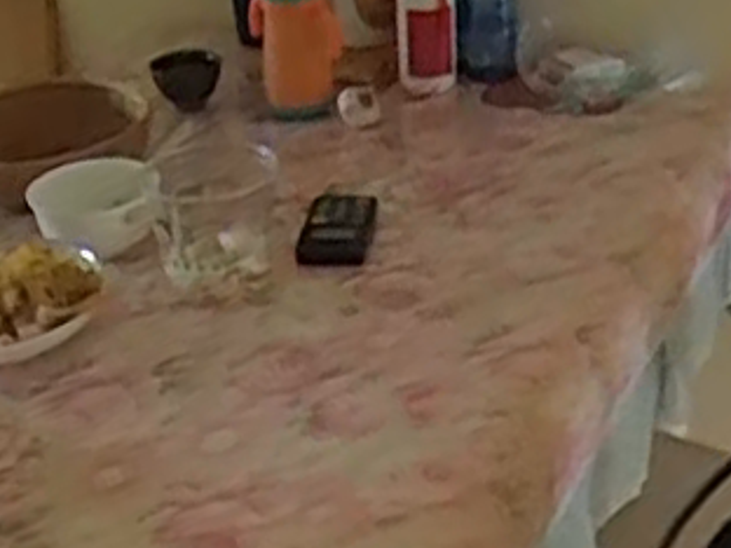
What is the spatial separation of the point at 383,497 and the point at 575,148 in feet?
2.152

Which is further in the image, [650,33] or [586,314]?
[650,33]

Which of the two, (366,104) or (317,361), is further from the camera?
(366,104)

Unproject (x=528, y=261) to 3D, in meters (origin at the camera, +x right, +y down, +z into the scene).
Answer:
(0.146, -0.012, 1.199)

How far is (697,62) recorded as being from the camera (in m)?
1.577

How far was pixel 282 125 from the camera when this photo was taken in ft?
4.964

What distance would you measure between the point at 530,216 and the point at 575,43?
0.418 m

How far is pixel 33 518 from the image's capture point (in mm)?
894

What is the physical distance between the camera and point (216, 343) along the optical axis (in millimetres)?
1103

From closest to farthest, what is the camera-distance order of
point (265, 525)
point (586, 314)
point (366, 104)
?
point (265, 525)
point (586, 314)
point (366, 104)

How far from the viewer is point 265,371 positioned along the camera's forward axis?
3.473 ft

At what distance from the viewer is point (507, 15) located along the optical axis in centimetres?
162.4

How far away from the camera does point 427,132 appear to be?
1.511 m

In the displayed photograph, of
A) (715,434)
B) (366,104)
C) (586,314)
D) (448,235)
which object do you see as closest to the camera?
(586,314)

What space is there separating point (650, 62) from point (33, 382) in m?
0.879

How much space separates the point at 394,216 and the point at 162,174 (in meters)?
0.230

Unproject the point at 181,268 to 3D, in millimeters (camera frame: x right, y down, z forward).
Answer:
(-158, -5, 1146)

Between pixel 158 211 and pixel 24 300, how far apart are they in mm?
144

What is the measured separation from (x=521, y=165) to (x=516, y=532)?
0.588 meters

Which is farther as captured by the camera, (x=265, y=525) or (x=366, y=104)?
(x=366, y=104)

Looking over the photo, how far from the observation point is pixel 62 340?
3.556 ft

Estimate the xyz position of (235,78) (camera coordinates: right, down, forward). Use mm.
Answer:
(-162, -244, 1652)

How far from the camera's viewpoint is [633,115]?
1.503m
